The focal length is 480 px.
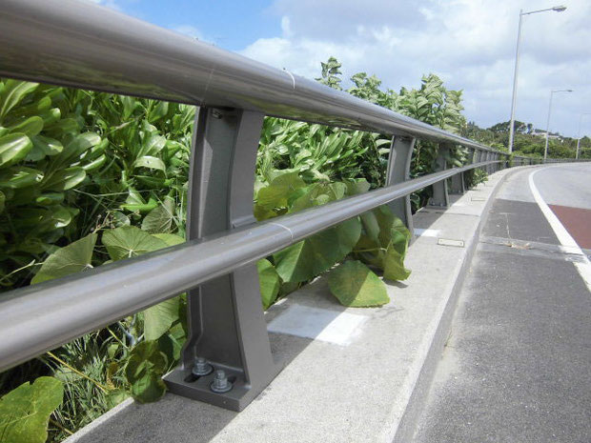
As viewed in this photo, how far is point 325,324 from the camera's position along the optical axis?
2148 millimetres

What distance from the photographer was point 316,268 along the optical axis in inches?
90.0

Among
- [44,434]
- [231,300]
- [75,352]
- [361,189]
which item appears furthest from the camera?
[361,189]

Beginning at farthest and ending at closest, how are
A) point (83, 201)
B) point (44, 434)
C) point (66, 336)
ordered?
point (83, 201) → point (44, 434) → point (66, 336)

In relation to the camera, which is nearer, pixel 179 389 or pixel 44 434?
pixel 44 434

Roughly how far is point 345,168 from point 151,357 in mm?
3606

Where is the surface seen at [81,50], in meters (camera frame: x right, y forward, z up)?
(-0.34, 0.77, 0.27)

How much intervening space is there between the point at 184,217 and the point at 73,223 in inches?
19.5

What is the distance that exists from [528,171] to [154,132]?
88.0ft

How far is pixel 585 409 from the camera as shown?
193cm

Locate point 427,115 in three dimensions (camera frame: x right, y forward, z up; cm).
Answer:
(178, 650, 143)

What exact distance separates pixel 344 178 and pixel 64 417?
354 centimetres

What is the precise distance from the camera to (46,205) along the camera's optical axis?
6.25 ft

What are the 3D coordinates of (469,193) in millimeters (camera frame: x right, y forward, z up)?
(2948, 8156, 468)

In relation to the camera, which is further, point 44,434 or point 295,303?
point 295,303

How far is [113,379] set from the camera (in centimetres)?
177

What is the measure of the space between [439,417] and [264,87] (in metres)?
1.41

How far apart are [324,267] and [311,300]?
0.27m

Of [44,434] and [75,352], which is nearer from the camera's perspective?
[44,434]

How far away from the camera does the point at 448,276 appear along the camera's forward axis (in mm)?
2914

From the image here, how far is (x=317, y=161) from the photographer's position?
402 centimetres

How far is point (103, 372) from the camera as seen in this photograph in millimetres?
1851

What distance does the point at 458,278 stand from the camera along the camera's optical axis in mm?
3008
